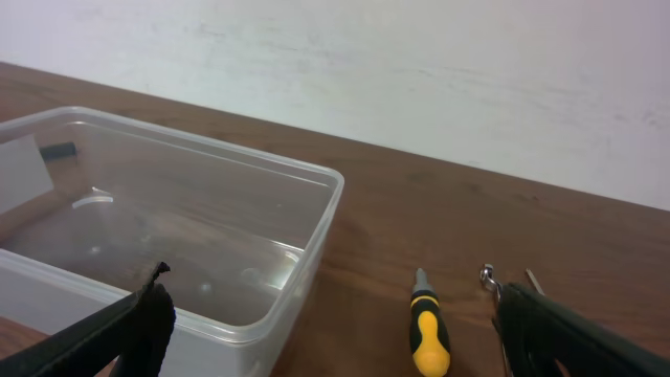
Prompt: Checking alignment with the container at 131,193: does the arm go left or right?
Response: left

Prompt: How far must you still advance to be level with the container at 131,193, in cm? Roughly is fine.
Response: 27

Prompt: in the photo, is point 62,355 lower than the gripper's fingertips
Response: yes

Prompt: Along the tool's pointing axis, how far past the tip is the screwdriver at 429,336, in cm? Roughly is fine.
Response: 11

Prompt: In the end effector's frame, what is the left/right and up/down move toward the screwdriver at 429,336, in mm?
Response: 73 to the right, then 137 down

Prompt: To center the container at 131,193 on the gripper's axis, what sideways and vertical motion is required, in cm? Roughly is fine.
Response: 23 to the left, then 9 down

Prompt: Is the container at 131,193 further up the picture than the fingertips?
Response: yes

